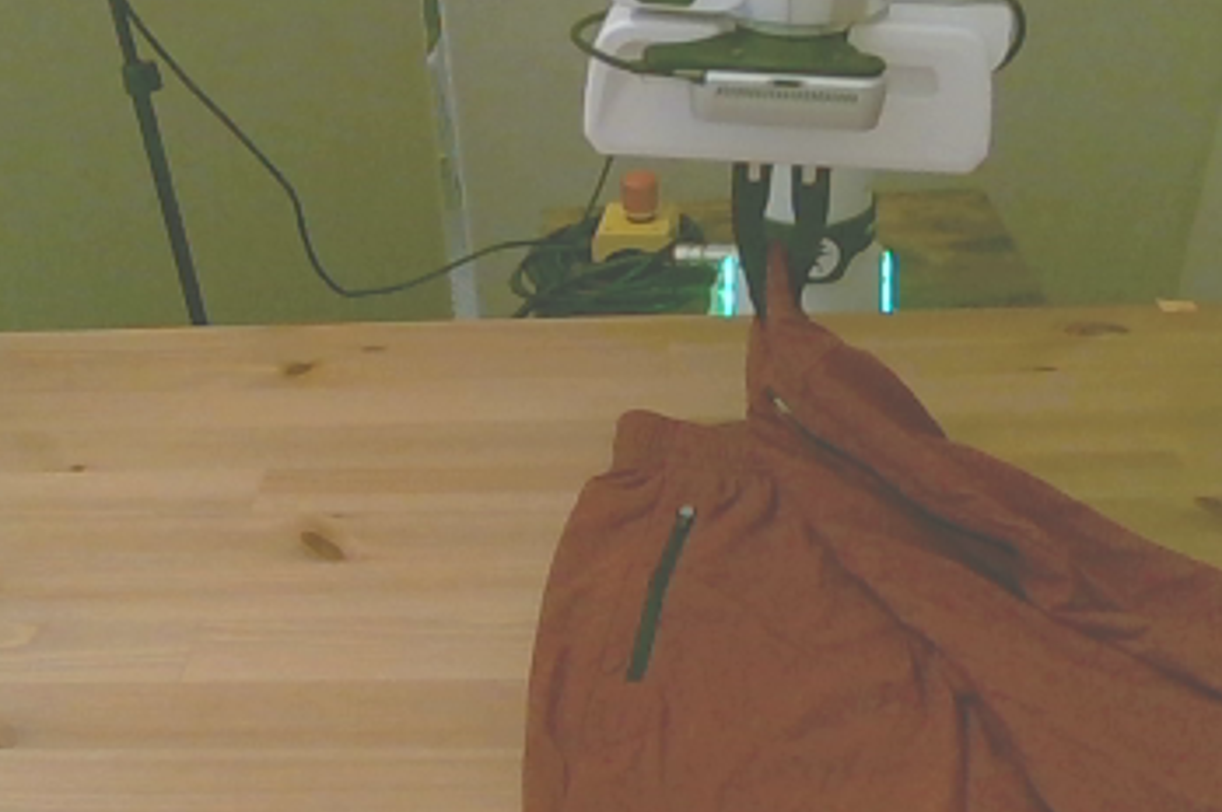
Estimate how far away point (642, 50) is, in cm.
65.5
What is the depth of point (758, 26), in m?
0.630
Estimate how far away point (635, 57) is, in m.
0.657
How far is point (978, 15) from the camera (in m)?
0.637
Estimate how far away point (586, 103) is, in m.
0.671
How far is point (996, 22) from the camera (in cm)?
63.8
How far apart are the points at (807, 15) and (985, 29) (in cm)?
9.4
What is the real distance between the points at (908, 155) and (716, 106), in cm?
9.8
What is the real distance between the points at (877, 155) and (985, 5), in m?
0.085
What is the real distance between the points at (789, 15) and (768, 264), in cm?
14.7
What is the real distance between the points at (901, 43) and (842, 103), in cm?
3.9
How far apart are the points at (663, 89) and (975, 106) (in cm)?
14.9
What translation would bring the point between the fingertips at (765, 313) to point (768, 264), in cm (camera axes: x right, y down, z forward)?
-0.2, -2.4, -2.9
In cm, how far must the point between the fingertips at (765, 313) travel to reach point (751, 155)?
10.2
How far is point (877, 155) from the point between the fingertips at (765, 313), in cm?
11.6
